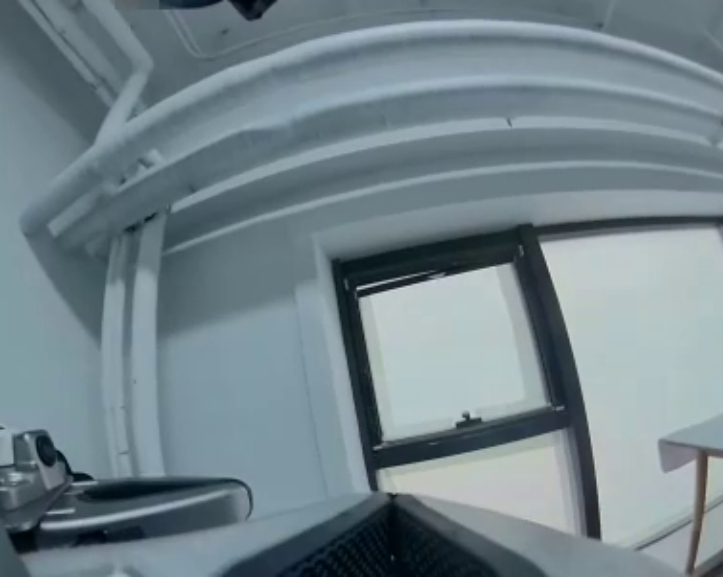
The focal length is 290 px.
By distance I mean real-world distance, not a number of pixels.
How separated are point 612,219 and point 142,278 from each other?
2167 mm

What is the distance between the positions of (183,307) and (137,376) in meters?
0.370

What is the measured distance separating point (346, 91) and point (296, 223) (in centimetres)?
50.8

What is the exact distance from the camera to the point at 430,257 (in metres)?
1.300

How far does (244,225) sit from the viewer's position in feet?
3.987

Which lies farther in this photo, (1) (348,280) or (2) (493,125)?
(1) (348,280)

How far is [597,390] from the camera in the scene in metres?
1.003

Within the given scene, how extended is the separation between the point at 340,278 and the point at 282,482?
858 mm

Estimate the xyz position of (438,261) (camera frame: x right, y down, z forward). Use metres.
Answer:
(0.340, -0.126, 1.283)

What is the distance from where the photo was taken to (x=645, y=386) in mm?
960

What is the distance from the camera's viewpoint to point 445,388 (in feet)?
3.825

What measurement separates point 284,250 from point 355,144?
18.57 inches

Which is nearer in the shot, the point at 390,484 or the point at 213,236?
the point at 390,484

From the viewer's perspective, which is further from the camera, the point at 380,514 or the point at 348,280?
the point at 348,280

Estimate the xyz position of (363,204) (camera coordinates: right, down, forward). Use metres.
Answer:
(0.005, -0.327, 1.135)

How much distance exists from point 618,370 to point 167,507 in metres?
1.602

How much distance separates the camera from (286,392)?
926 millimetres

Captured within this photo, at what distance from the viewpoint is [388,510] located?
8.6 centimetres

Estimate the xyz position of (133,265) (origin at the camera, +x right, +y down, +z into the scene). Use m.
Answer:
(-0.874, -0.122, 1.000)

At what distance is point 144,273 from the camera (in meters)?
0.981

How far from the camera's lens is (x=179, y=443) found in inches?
36.63
